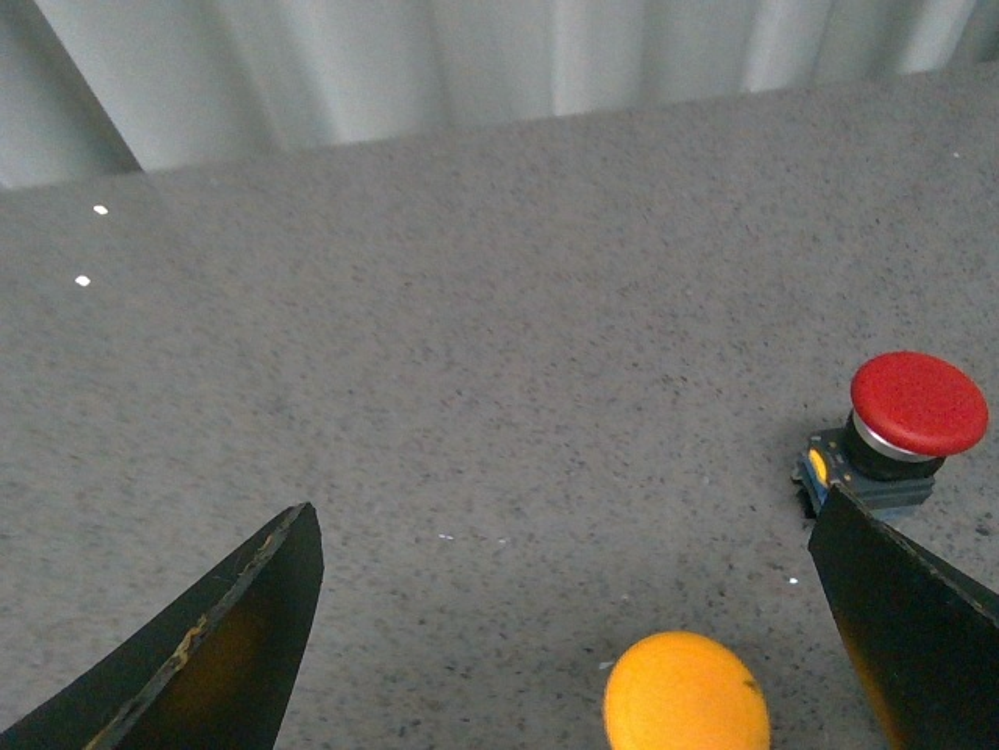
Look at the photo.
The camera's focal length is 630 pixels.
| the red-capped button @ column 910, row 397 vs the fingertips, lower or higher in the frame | higher |
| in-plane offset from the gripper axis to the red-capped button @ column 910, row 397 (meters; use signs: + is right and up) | 0.121, -0.032 |
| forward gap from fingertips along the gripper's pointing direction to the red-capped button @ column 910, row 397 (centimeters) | 8.9 |
